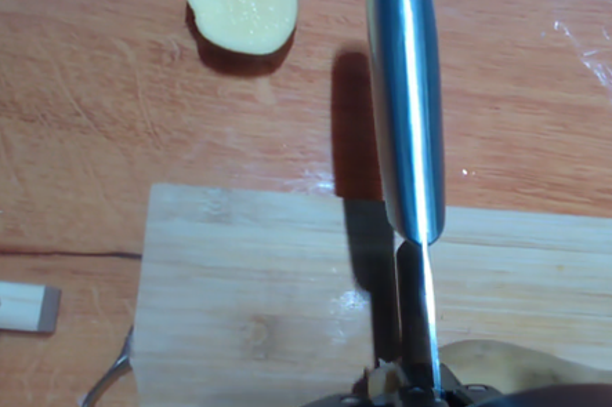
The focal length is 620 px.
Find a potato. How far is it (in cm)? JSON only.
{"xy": [245, 14], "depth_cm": 28.6}
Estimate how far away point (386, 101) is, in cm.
19.4
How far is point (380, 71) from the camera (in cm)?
19.6
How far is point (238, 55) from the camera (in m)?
0.305
